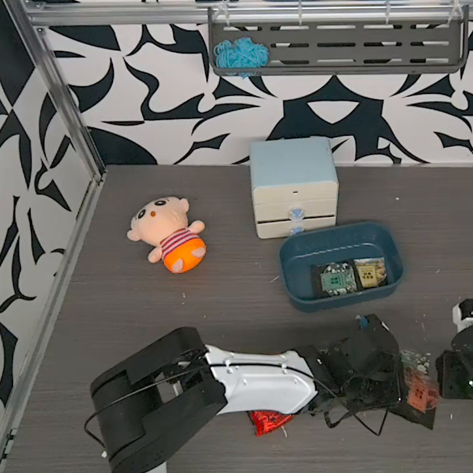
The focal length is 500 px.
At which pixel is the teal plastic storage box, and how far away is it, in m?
(351, 261), 1.042 m
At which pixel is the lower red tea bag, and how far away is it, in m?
(263, 421), 0.826 m
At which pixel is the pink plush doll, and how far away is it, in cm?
(164, 224), 102.0 cm
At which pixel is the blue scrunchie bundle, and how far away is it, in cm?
(245, 51), 92.5 cm
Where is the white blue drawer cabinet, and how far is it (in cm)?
(295, 181), 98.6 cm
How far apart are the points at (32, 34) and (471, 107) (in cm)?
93.0
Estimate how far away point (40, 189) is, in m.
1.030
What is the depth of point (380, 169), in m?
1.256
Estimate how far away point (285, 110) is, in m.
1.138
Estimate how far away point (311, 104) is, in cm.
113.8
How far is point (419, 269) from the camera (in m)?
1.041
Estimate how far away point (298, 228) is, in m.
1.058
